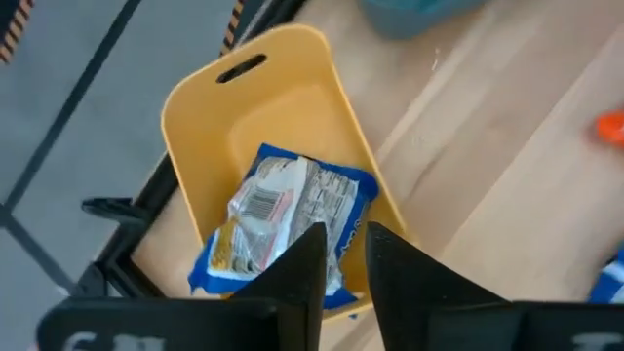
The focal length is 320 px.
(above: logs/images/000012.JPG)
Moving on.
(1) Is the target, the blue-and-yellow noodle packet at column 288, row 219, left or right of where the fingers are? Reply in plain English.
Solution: To bring the tool in line with the blue-and-yellow noodle packet at column 288, row 219, nudge it left.
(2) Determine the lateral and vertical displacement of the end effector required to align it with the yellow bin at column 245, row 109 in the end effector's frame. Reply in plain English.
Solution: To line the gripper up with the yellow bin at column 245, row 109, it should move 76 millimeters to the left and 16 millimeters up.
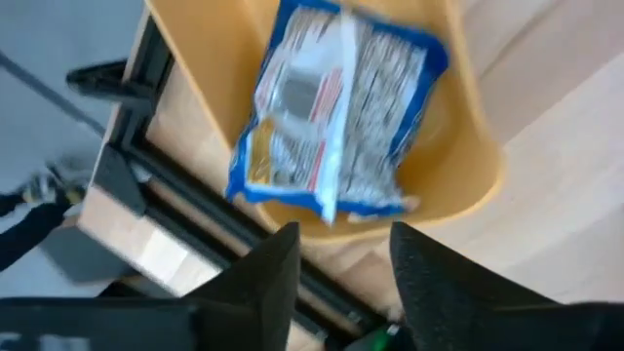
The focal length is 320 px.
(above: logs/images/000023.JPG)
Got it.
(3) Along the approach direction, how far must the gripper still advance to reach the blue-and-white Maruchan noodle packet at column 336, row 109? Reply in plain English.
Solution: The along-axis distance from the fingertips to the blue-and-white Maruchan noodle packet at column 336, row 109 works out to 75 millimeters.
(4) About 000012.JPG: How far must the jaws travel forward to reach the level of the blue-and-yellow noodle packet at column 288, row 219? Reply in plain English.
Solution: The approach-axis offset between the TCP and the blue-and-yellow noodle packet at column 288, row 219 is 96 millimeters.
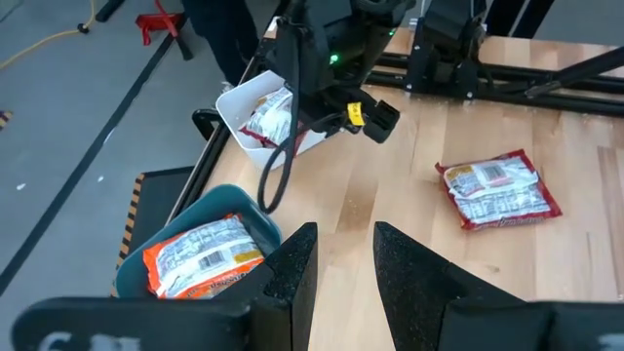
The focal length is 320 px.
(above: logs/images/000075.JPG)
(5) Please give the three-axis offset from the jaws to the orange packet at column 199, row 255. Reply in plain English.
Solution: The TCP reaches the orange packet at column 199, row 255 after a tool-frame translation of 157 millimeters to the left, 172 millimeters down and 243 millimeters forward.
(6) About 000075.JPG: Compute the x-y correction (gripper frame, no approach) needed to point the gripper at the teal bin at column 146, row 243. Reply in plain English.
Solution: For a straight-on approach to the teal bin at column 146, row 243, shift the end effector 241 millimeters to the left and 175 millimeters down.
